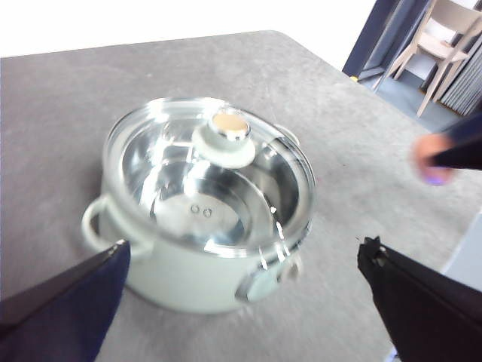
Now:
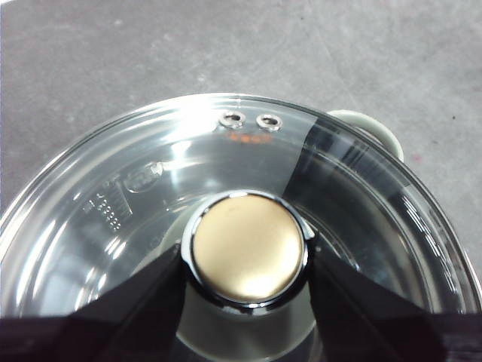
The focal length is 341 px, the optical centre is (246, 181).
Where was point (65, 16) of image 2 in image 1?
[116, 64]
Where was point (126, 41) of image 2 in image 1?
[154, 86]
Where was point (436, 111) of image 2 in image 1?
[334, 159]
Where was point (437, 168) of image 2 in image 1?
[329, 186]
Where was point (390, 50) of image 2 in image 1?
[312, 125]
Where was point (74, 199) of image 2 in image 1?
[146, 124]
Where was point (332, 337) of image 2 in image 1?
on the gripper
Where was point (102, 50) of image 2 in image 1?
[138, 87]
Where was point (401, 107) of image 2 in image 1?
[314, 153]
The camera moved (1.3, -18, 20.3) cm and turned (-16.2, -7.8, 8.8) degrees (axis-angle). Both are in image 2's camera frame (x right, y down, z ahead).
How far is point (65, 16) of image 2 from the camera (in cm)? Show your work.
In image 1: (116, 64)
Lens distortion: small
With the camera's turn undone = (116, 64) rotated by (16.2, 7.8, -8.8) degrees = (127, -28)
Parallax in x = 127 - 65 = 62 px
Pixels from centre = 127 - 246 = -119 px
Depth = (focal length · move right - pixels from centre · move ahead) / parallax = (341 · 1.3 - (-119) · 20.3) / 62 = (443.3 - (-2415.7)) / 62 = 2859 / 62 = 46.1 cm
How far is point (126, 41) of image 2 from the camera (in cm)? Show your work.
In image 1: (154, 86)
Lens distortion: small
With the camera's turn undone = (154, 86) rotated by (16.2, 7.8, -8.8) degrees = (172, -11)
Parallax in y = -11 - 41 = -52 px
Pixels from centre = -11 - 181 = -192 px
Depth = (focal length · move down - pixels from centre · move ahead) / parallax = (341 · (-18) - (-192) · 20.3) / (-52) = (-6138 - (-3897.6)) / (-52) = -2240.4 / (-52) = 43.1 cm
